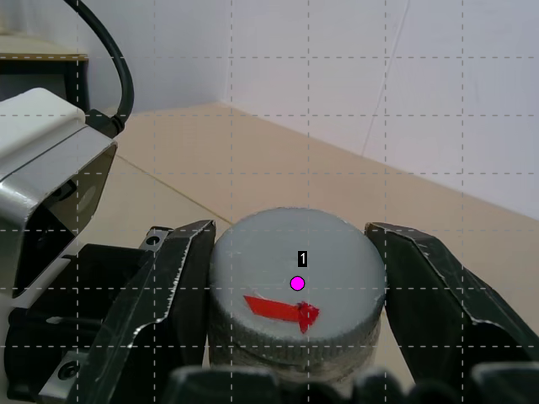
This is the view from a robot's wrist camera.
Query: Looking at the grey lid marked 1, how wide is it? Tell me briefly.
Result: 4.3 cm
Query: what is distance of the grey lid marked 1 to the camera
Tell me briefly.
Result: 7.9 cm or so.
